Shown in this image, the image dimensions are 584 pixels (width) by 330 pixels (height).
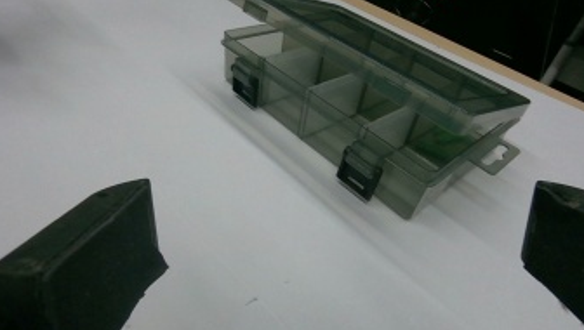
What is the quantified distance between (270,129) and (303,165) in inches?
1.73

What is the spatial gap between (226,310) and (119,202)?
11.0cm

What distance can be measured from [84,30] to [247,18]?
16.5 centimetres

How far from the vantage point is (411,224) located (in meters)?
0.22

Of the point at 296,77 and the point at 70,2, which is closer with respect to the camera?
the point at 296,77

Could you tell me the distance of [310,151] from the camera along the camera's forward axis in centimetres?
26.4

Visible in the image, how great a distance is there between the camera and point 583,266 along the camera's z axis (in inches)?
2.79

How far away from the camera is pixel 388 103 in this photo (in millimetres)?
279

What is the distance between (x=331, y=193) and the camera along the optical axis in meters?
0.23

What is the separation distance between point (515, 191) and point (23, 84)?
0.36 meters

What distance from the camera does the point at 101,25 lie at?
1.200ft

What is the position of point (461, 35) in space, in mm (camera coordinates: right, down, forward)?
(833, -636, 1823)

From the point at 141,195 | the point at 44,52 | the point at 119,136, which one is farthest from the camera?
the point at 44,52

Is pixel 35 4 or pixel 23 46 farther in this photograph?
pixel 35 4

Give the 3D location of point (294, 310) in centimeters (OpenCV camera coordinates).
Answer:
(0.1, 6.7, 17.4)

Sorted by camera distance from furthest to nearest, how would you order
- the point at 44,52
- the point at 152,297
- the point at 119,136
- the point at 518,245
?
the point at 44,52, the point at 119,136, the point at 518,245, the point at 152,297

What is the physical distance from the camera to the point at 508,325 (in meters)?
0.18

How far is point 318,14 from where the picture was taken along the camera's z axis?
325 mm

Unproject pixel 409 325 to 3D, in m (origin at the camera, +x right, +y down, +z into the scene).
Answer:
(0.056, 0.076, 0.176)

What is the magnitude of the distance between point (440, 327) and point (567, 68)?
165.7 cm

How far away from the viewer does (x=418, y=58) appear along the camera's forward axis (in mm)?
314

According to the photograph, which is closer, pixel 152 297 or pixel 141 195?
pixel 141 195

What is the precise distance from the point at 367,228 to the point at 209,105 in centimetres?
15.3
